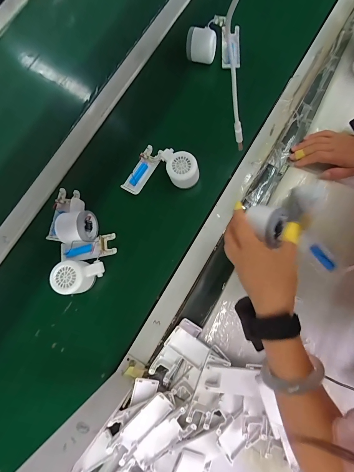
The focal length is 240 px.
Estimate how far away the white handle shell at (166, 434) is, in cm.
38.9
